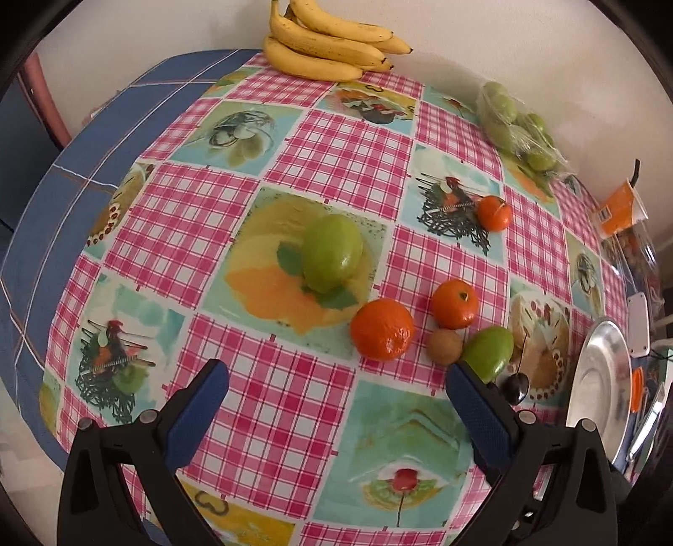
**Question:** A pointer held at the brown fruit at (445, 345) should indicate the green fruit at (332, 253). Which way in the image does it aim horizontally, left or right?
**Answer:** left

**Question:** Scanning the image right to left, which of the brown fruit at (445, 345) or the green fruit at (332, 253) would the arm reach last?
**Answer:** the green fruit

**Question:** Ranked by vertical place in the image, with rank 1 nearest the top edge, which of the brown fruit at (445, 345) or the green fruit at (332, 253) has the lower-numbered rank?
**Answer:** the green fruit

